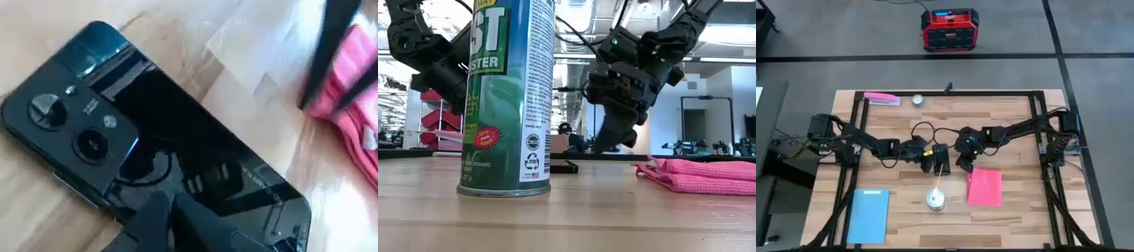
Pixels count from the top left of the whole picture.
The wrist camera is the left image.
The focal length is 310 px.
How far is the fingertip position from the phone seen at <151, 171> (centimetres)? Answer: 2.0
